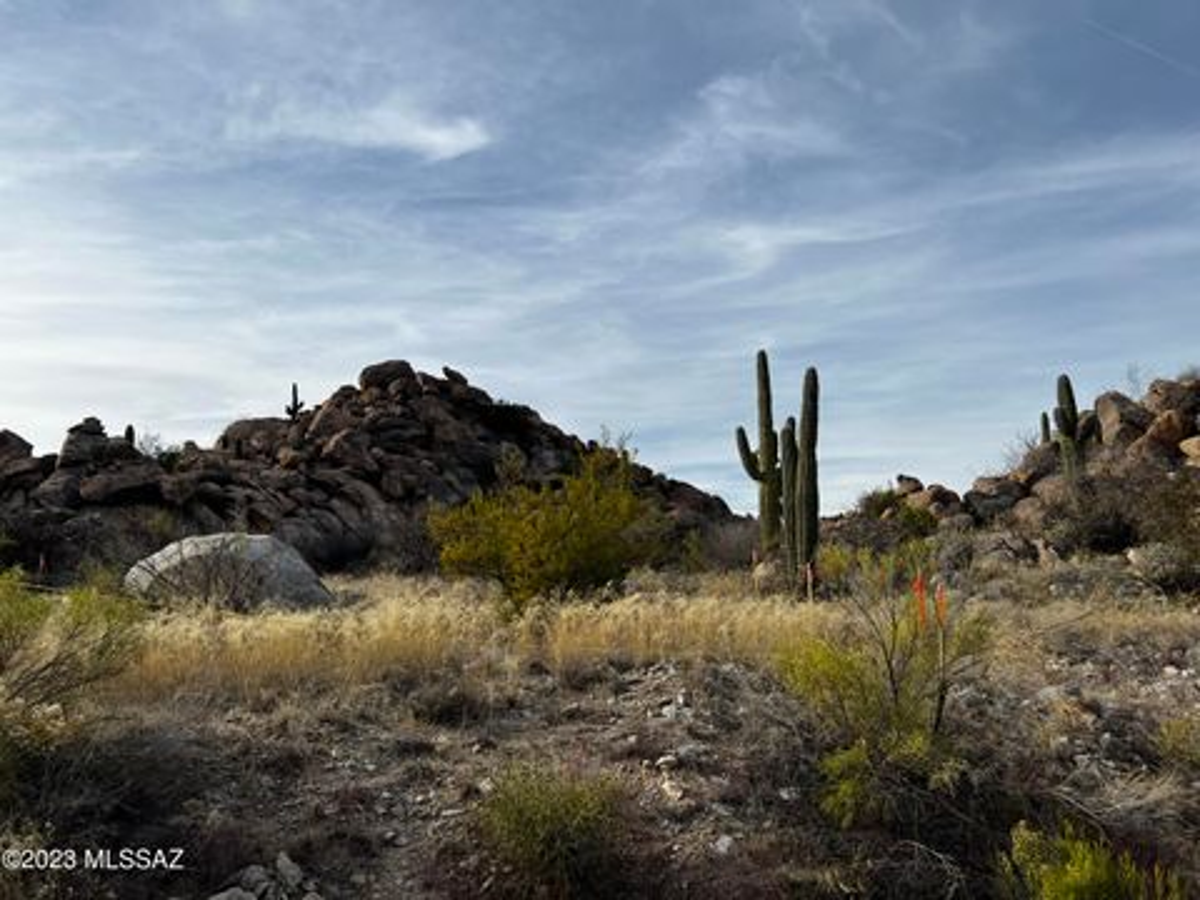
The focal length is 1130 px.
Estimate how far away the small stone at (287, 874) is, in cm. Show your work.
Edge pixels: (276, 855), (302, 891)
True size ≈ 22.3 cm
Size in the image = √((302 − 276)² + (891 − 855)²) = 44 px
Distance = focal length × true size / size in the image = 1130 × 22.3 / 44 = 572.7 cm
